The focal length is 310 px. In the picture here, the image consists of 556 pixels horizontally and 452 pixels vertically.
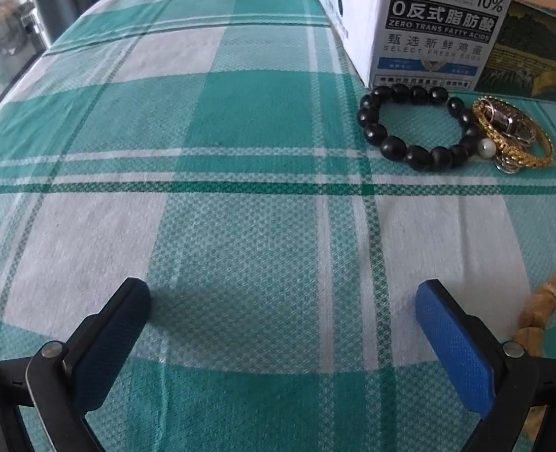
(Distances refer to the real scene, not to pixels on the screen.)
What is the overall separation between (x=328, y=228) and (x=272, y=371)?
6.2cm

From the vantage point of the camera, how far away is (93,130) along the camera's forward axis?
0.162 m

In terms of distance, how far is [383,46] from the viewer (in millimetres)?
150

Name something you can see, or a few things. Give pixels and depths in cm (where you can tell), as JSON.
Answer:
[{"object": "black bead bracelet", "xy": [392, 148]}, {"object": "open cardboard box", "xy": [432, 30], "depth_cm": 13.8}, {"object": "green plaid bedspread", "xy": [235, 162], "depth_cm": 14.7}]

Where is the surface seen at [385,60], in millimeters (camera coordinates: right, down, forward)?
(64, -97, 158)

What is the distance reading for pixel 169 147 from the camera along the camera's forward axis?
6.02 inches

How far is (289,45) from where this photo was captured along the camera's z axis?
0.669 feet

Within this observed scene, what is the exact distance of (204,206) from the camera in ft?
0.442

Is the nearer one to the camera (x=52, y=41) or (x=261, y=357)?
(x=261, y=357)

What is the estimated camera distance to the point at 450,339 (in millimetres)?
81

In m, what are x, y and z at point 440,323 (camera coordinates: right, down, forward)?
(0.052, 0.033, 0.089)

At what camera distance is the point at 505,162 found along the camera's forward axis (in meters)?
0.145

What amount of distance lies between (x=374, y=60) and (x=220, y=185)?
0.379ft

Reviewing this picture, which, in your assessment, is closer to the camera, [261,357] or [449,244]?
[261,357]

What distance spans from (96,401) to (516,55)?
282 millimetres

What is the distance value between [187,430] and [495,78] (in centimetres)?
26.7

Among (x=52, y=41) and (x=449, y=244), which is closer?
(x=449, y=244)

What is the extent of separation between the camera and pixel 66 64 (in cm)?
21.1
